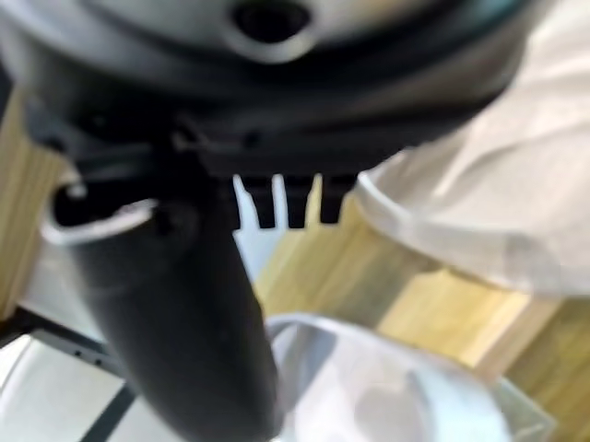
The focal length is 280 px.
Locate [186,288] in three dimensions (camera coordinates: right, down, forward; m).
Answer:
(-0.022, 0.012, 0.056)

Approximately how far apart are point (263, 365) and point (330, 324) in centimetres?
10.0

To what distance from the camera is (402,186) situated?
0.177 meters

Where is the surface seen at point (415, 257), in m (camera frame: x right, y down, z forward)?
(0.085, 0.020, 0.198)

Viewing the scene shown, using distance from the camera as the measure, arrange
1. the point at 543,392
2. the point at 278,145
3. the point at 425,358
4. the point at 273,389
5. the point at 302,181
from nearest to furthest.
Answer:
the point at 278,145 < the point at 273,389 < the point at 302,181 < the point at 425,358 < the point at 543,392

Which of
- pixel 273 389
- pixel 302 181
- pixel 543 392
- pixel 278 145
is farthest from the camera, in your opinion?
pixel 543 392

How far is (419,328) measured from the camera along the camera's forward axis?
0.556 ft

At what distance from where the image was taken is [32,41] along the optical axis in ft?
0.130

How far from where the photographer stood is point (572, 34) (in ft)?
0.458

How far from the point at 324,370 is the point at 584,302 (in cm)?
18.8

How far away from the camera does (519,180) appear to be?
0.141 m

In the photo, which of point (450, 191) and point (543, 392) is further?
point (543, 392)

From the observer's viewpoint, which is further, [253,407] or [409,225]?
[409,225]

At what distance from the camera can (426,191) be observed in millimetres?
167

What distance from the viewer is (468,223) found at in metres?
0.148

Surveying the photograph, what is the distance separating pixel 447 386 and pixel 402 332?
2.19 inches

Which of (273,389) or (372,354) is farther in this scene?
(372,354)

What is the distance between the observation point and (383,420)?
13.8 centimetres

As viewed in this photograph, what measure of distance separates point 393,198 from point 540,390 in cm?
18.7

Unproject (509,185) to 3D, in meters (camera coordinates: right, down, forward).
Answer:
(0.110, -0.022, 0.144)

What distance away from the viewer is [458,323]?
0.147 meters

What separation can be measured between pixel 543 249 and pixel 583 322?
0.410 ft

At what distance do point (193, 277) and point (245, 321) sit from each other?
0.061ft
